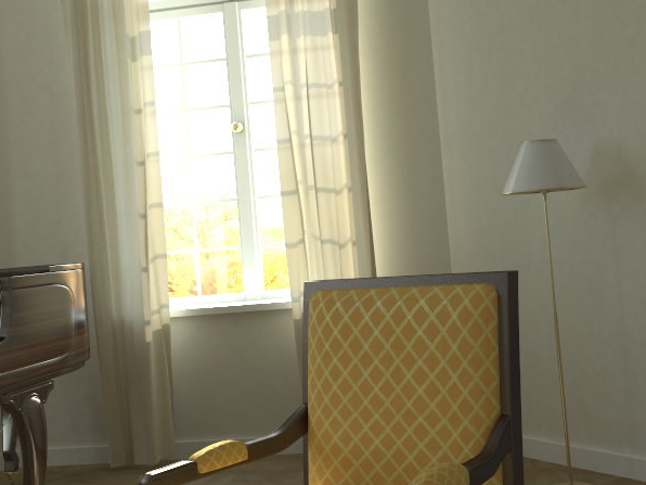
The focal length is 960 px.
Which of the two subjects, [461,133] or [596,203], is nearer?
[596,203]

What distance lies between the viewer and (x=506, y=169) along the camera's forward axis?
4883 mm

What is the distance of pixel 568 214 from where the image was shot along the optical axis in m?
4.54

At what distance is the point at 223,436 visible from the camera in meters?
5.67

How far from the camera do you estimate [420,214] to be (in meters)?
5.37

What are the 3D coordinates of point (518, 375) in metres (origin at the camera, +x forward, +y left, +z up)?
(2.21, -0.45, -0.31)

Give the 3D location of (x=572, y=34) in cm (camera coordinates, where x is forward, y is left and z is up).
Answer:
(441, -118, 98)

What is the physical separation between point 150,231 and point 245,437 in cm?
130

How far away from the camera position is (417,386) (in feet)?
7.60

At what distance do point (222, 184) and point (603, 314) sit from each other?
8.43 feet

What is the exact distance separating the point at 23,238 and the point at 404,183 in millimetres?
2337

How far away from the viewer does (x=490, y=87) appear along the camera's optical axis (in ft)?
16.2

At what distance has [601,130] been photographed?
4317mm

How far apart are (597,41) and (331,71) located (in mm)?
1562

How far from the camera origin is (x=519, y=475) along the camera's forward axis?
7.18ft

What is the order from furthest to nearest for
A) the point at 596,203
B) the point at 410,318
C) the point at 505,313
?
1. the point at 596,203
2. the point at 410,318
3. the point at 505,313

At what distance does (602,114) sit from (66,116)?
321 centimetres

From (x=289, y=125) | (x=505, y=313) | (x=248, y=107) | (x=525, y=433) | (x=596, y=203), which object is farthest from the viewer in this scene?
(x=248, y=107)

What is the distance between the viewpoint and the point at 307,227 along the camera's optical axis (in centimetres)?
545

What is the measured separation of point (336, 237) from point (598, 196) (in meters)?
1.53

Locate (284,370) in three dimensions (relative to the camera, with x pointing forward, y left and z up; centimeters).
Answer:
(558, 21, -73)

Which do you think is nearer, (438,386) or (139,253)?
(438,386)

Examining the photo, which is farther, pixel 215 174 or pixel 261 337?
pixel 215 174
